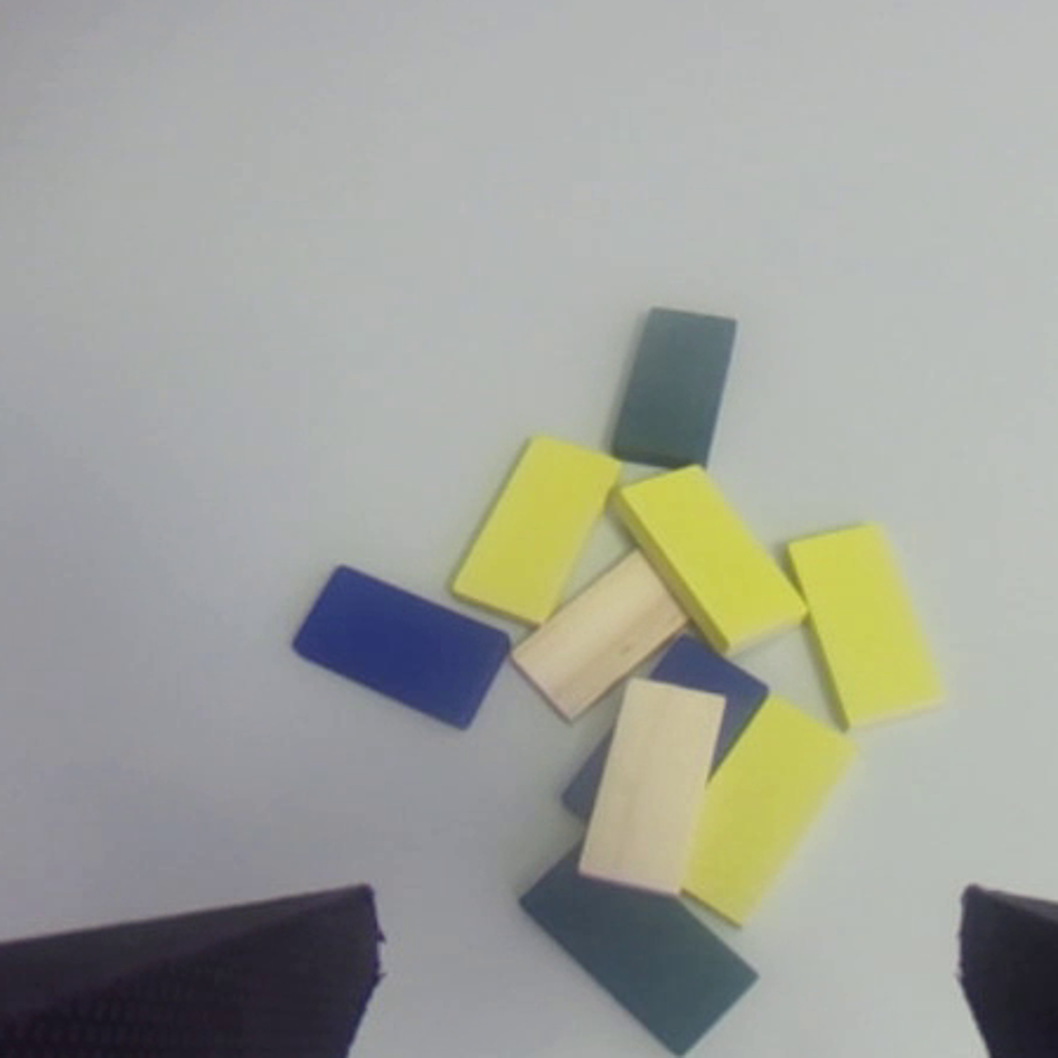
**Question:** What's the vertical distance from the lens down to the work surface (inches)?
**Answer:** 8.0

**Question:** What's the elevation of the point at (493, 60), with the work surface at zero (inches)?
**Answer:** 0.0

